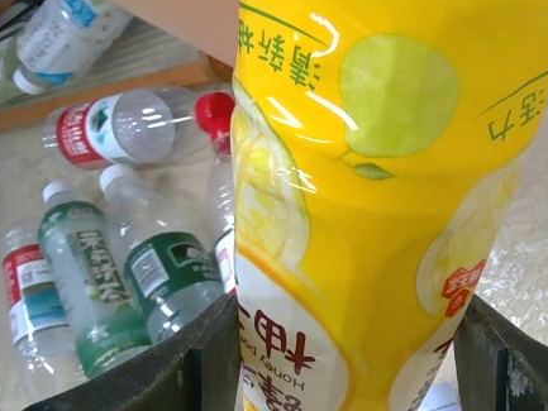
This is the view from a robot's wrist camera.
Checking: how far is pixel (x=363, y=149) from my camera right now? 8.9 centimeters.
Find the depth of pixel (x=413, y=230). 9.6 centimeters.
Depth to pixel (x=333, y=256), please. 10.1 centimeters.
